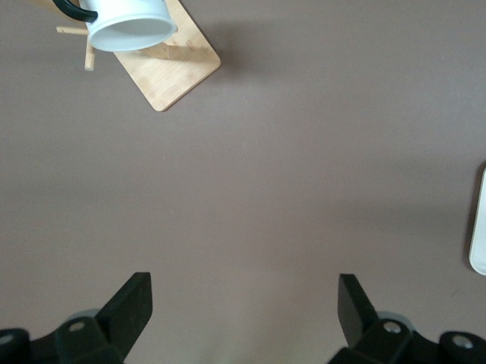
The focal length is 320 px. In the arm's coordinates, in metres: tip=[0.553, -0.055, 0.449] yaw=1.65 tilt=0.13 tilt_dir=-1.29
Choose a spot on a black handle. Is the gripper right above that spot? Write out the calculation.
Black handle: at (66, 6)
Going straight down, the gripper lands at: (288, 176)
Gap right in the image ~ -0.190 m
Gap up in the image ~ 0.203 m
Image right, in the arm's axes = (cos(yaw), sin(yaw)) = (cos(1.65), sin(1.65)) = (-0.079, 0.997)
Image up, in the arm's axes = (-sin(yaw), cos(yaw)) = (-0.997, -0.079)
Move = gap right * image right + gap up * image up = -0.190 * (-0.079, 0.997) + 0.203 * (-0.997, -0.079) = (-0.187, -0.205) m
Goal = tip + move = (0.553, -0.055) + (-0.187, -0.205) = (0.366, -0.260) m
Length of the move = sqrt((-0.187)**2 + (-0.205)**2) = 0.277 m
Lined up (within 0.02 m)? 0.277 >= 0.02, so no
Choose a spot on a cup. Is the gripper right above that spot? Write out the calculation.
Cup: at (123, 9)
Going straight down, the gripper lands at: (288, 176)
Gap right in the image ~ -0.147 m
Gap up in the image ~ 0.206 m
Image right, in the arm's axes = (cos(yaw), sin(yaw)) = (cos(1.65), sin(1.65)) = (-0.079, 0.997)
Image up, in the arm's axes = (-sin(yaw), cos(yaw)) = (-0.997, -0.079)
Move = gap right * image right + gap up * image up = -0.147 * (-0.079, 0.997) + 0.206 * (-0.997, -0.079) = (-0.194, -0.163) m
Goal = tip + move = (0.553, -0.055) + (-0.194, -0.163) = (0.359, -0.218) m
Length of the move = sqrt((-0.194)**2 + (-0.163)**2) = 0.253 m
Lined up (within 0.02 m)? 0.253 >= 0.02, so no
